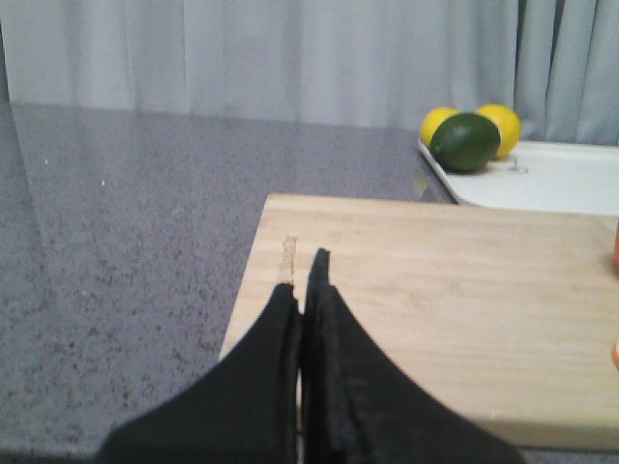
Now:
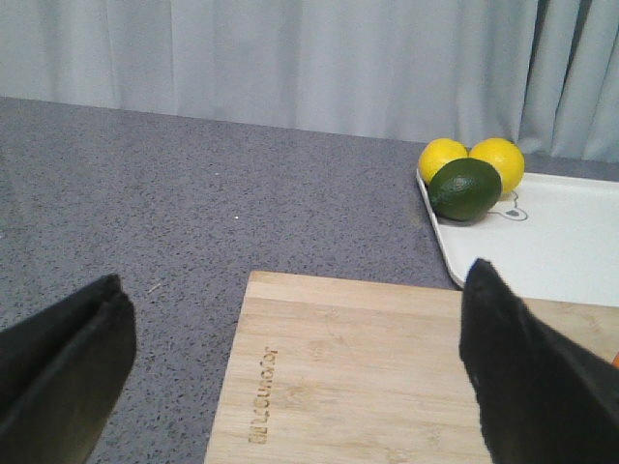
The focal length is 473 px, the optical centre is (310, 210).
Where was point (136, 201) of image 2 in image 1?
[156, 163]
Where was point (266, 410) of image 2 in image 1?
[291, 269]
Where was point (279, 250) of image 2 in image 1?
[292, 191]
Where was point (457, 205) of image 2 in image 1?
[460, 152]
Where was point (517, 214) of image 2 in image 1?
[518, 170]
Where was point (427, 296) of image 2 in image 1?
[437, 208]
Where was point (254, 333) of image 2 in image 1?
[276, 228]
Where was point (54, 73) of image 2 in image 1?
[75, 78]
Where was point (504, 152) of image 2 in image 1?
[500, 114]
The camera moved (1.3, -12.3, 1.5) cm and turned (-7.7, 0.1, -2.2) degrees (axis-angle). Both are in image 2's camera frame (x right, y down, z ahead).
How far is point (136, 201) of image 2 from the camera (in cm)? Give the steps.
In image 1: (156, 163)
Lens distortion: small
Corrected for the turn = (156, 163) rotated by (7.7, -0.1, 2.2) degrees = (155, 91)
Parallax in y = 91 - 201 = -110 px
Pixels from centre = 91 - 210 = -119 px
Depth = (focal length * move down - pixels from centre * move ahead) / parallax = (473 * (-12.3) - (-119) * 1.5) / (-110) = (-5817.9 - (-178.5)) / (-110) = -5639.4 / (-110) = 51.3 cm
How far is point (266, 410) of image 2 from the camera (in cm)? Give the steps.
In image 1: (291, 269)
Lens distortion: small
Corrected for the turn = (291, 269) rotated by (7.7, -0.1, 2.2) degrees = (289, 204)
Parallax in y = 204 - 410 = -206 px
Pixels from centre = 204 - 210 = -6 px
Depth = (focal length * move down - pixels from centre * move ahead) / parallax = (473 * (-12.3) - (-6) * 1.5) / (-206) = (-5817.9 - (-9)) / (-206) = -5808.9 / (-206) = 28.2 cm
